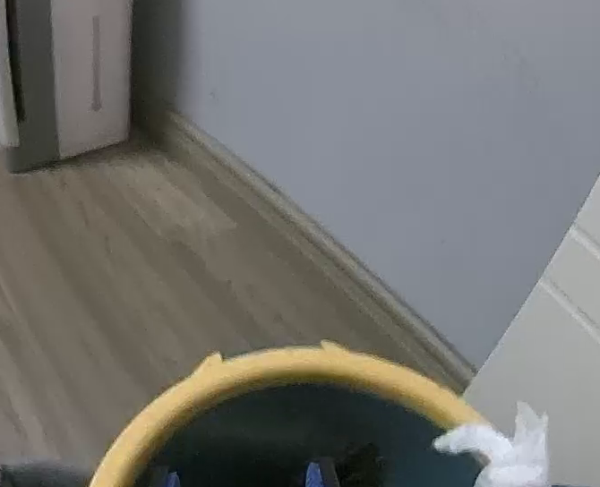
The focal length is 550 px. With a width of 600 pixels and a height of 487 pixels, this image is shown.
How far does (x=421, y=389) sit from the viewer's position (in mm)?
320

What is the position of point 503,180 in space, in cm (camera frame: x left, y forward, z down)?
(-19.6, 50.5, -6.6)

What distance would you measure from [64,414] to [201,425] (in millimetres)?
326

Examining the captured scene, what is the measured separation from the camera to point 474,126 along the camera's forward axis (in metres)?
0.513

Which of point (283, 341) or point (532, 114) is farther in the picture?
point (283, 341)

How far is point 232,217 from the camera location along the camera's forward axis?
2.799 ft

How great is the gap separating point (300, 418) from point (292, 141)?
46.7 cm

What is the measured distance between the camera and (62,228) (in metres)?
0.769

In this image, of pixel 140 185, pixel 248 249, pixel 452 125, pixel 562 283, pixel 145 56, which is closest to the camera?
pixel 562 283

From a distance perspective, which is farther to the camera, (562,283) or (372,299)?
(372,299)

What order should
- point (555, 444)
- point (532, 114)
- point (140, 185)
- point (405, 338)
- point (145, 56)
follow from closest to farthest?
1. point (555, 444)
2. point (532, 114)
3. point (405, 338)
4. point (140, 185)
5. point (145, 56)

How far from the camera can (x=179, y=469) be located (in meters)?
0.288

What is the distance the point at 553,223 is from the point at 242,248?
1.506 ft

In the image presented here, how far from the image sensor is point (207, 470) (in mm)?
312

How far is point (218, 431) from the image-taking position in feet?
1.001

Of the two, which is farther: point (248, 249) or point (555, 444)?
point (248, 249)

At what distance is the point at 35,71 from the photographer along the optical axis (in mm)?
778

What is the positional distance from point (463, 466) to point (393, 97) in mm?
398

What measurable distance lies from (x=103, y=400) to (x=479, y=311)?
0.425 metres

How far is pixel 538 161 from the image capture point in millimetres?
471

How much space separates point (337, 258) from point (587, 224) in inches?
17.14

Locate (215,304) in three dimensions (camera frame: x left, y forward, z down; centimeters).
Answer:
(11.0, 70.6, 7.9)

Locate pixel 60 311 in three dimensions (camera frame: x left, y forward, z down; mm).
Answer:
(302, 646, 80)
